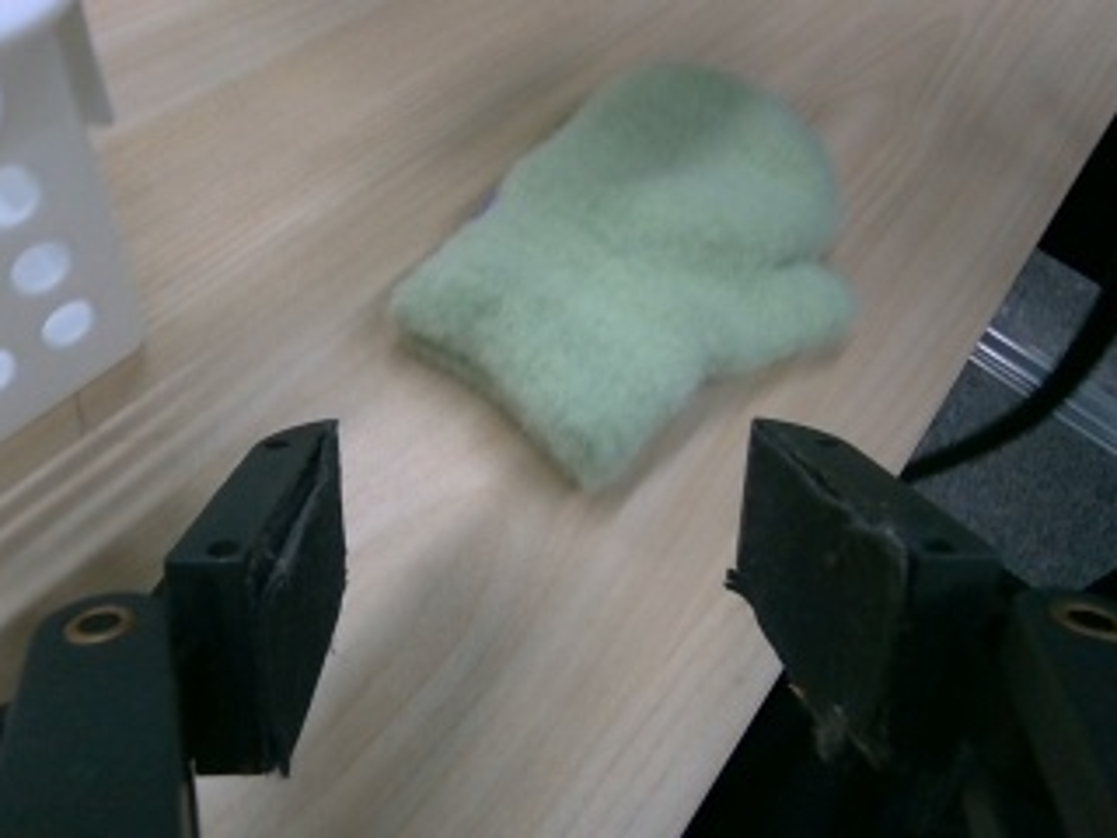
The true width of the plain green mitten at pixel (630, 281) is 2.8 inches.
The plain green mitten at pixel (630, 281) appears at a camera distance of 6.6 inches.
